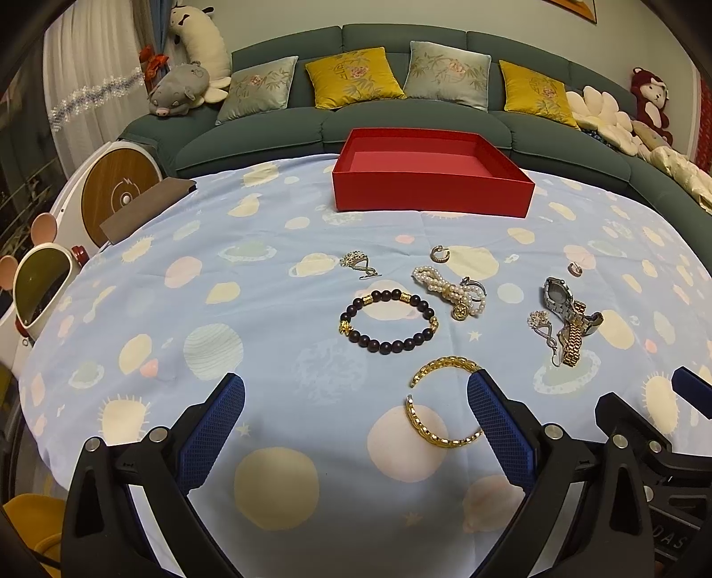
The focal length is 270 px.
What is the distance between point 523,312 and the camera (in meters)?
0.192

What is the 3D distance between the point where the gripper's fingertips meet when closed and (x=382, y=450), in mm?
51

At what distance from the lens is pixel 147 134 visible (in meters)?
0.810

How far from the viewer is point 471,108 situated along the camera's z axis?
2.920ft

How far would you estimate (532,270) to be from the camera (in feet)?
0.736

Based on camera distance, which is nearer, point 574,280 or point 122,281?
point 574,280

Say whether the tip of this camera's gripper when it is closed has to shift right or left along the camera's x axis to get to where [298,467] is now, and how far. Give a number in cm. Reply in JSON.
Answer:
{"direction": "left", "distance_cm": 3.3}

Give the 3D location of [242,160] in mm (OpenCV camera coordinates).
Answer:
(-448, -540, 913)

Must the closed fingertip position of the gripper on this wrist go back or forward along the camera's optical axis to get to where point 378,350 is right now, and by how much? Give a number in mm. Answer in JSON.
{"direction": "forward", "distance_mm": 51}

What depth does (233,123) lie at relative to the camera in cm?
97.0

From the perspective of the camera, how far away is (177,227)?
335 millimetres

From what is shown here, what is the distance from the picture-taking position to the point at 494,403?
0.272ft

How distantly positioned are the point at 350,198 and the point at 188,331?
0.217m

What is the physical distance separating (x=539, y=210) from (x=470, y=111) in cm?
84.9

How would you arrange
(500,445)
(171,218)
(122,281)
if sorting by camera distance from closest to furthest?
(500,445) < (122,281) < (171,218)

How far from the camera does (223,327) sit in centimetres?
19.1

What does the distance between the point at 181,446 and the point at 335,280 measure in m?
0.184

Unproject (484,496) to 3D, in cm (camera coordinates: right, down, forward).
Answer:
(6.8, 10.7, 10.9)

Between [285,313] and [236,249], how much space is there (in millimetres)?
122

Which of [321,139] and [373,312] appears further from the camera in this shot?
[321,139]

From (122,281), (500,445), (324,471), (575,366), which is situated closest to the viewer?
(500,445)

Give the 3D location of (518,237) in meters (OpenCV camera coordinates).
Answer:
(0.176, -0.067, 0.260)

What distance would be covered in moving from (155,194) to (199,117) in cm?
100.3

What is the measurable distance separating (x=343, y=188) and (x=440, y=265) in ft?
0.452

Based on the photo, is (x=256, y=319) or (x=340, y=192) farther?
(x=340, y=192)

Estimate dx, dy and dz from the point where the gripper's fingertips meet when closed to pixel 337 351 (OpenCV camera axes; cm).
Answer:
(-1.3, 0.1, 5.3)

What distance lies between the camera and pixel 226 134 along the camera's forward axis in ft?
2.962
